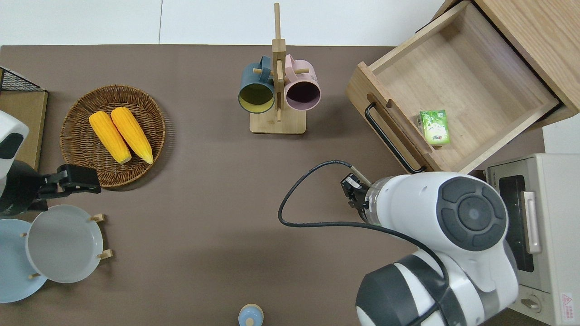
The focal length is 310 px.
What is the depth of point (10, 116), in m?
0.351
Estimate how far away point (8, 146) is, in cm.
34.5
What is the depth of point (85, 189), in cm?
47.5
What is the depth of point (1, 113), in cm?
34.8
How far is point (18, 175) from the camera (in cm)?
37.8
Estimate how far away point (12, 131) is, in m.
0.343
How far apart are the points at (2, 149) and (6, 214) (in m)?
0.098
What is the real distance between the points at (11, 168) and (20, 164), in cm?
2.3
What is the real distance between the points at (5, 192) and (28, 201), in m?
0.036
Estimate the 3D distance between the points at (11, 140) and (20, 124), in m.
0.020
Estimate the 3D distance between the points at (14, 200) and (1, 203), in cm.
1.5
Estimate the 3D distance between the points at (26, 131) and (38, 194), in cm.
11.4
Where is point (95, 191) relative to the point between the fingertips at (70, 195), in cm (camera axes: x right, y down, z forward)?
4.9, -0.8, -1.2
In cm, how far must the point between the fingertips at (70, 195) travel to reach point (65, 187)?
7.1
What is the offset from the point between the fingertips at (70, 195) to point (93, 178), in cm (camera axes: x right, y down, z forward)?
6.8, -3.1, -4.9
